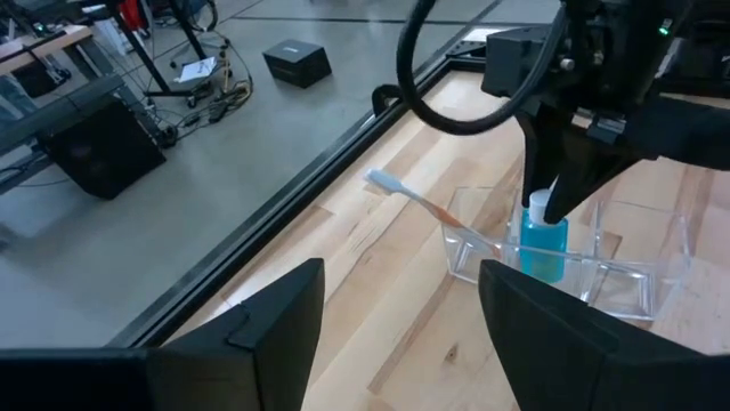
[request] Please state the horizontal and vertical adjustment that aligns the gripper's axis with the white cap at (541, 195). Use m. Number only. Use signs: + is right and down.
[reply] 0.126, 0.034
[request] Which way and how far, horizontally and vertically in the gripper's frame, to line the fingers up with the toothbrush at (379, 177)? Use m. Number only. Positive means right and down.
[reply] -0.002, 0.022
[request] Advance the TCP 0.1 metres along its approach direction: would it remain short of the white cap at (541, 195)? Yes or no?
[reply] yes
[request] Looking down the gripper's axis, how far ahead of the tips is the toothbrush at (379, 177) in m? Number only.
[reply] 0.188
